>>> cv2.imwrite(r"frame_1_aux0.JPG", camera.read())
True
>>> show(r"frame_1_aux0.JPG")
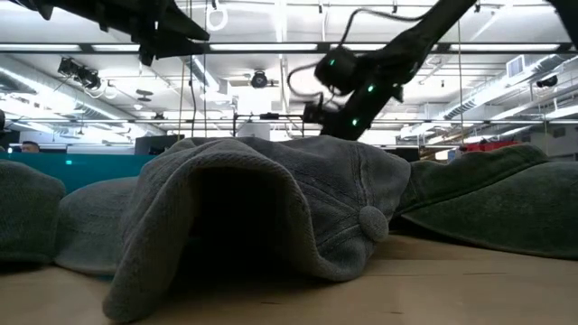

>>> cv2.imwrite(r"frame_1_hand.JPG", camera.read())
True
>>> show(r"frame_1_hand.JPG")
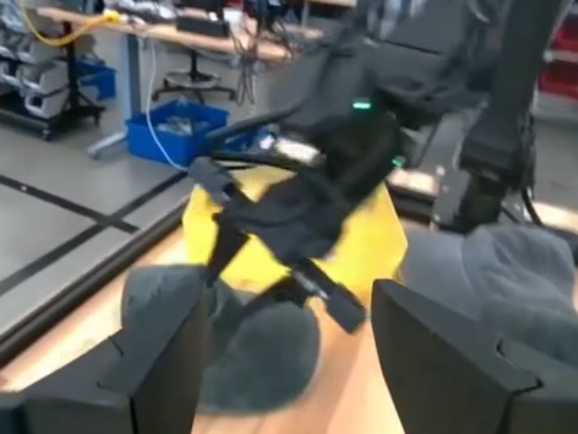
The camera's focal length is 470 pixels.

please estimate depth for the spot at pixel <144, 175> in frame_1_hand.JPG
Approximately 2.76 meters

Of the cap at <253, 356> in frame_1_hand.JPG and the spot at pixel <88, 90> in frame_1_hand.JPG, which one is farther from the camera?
The spot at pixel <88, 90> in frame_1_hand.JPG

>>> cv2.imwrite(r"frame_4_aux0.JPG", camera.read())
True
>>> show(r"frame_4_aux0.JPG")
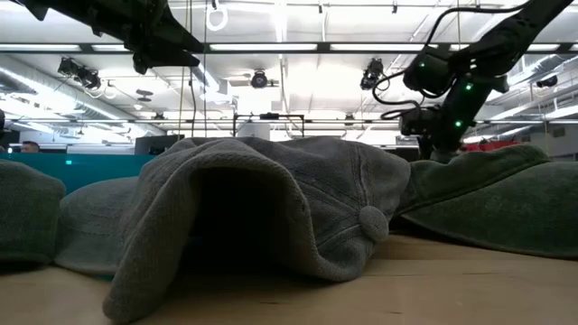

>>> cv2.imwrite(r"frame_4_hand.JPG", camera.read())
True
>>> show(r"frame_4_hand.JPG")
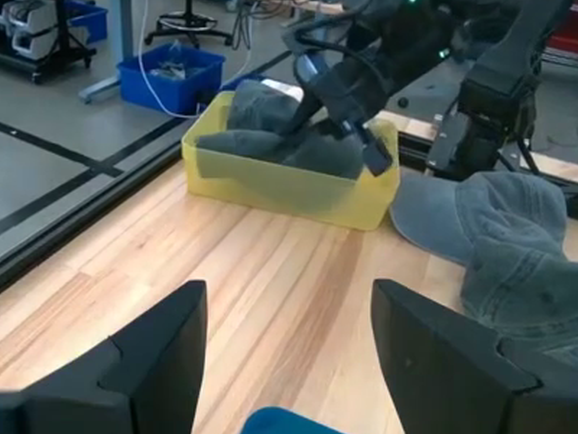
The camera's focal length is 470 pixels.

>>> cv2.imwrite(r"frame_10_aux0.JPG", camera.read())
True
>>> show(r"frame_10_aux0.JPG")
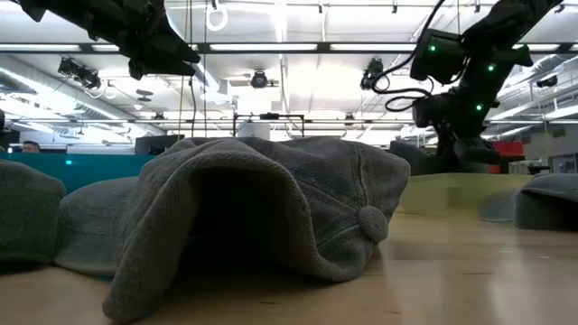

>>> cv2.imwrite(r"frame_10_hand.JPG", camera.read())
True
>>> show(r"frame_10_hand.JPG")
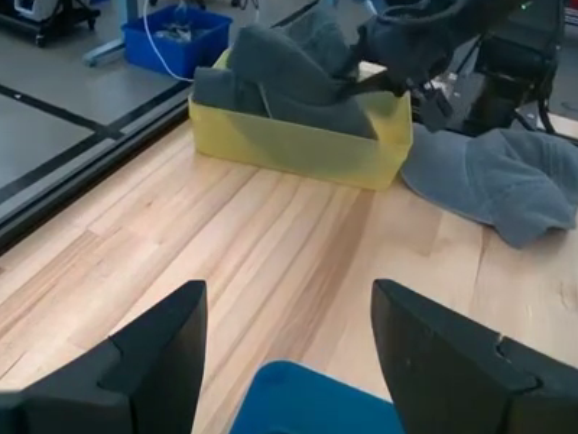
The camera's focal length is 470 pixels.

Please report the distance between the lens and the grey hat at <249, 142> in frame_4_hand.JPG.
Approximately 0.54 meters

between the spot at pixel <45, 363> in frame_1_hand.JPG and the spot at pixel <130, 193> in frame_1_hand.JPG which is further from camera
The spot at pixel <130, 193> in frame_1_hand.JPG

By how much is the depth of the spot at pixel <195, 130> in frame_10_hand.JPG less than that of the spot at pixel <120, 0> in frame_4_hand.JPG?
2.22 meters

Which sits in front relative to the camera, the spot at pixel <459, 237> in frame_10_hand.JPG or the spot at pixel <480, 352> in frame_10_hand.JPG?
The spot at pixel <480, 352> in frame_10_hand.JPG

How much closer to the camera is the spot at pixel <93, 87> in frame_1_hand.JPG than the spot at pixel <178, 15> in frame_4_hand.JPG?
0.52 meters

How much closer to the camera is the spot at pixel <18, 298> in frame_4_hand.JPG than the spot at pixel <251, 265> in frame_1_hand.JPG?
0.13 meters

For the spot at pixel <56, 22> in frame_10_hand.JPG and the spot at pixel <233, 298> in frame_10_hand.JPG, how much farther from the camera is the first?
Approximately 2.54 meters

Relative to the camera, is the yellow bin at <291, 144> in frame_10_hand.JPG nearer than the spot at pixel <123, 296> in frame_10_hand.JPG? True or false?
False

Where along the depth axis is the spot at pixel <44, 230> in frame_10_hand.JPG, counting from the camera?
Approximately 0.43 meters

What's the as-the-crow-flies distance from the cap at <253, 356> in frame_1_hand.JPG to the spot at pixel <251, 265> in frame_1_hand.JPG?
Approximately 0.14 meters

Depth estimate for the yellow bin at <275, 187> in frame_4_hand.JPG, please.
Approximately 0.55 meters

